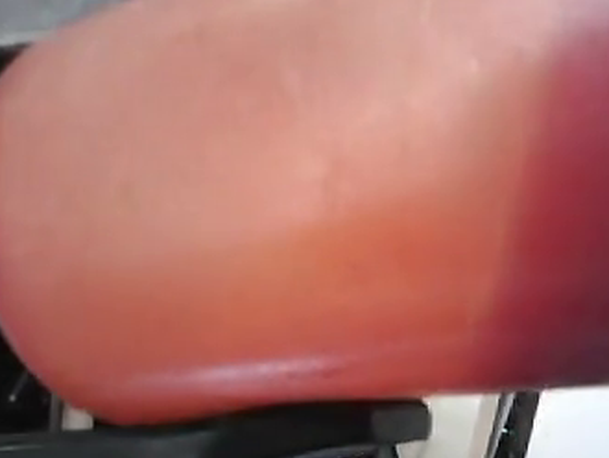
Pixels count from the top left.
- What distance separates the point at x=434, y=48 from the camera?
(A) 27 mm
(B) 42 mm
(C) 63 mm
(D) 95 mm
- D
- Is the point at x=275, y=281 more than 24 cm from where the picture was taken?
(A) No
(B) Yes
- A
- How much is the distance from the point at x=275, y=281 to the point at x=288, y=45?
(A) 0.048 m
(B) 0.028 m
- B
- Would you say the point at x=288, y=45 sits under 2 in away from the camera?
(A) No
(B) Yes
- A
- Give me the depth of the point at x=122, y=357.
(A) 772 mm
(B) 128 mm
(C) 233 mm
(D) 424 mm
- B
